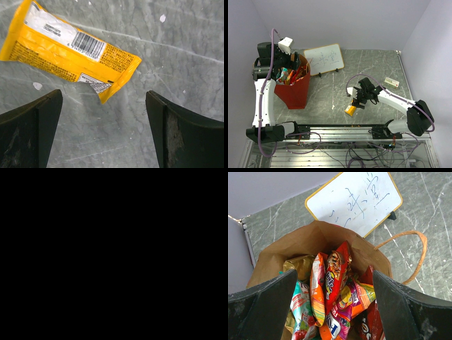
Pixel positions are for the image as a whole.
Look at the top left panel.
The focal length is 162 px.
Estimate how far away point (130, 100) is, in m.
0.20
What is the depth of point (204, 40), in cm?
18.9
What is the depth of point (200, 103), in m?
0.22
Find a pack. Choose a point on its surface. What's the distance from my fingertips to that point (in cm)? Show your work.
Where the fingertips would meet: at (106, 91), depth ≈ 14.9 cm
Pack: at (66, 49), depth ≈ 15.5 cm
Forward = object depth - fingertip depth = 15.5 - 14.9 = 0.6 cm
Right of the fingertips ≈ -3.9 cm
Down from the fingertips ≈ -3.9 cm
Total distance = sqrt(forward^2 + right^2 + down^2) = sqrt(0.6^2 + (-3.9)^2 + (-3.9)^2) = 5.5 cm
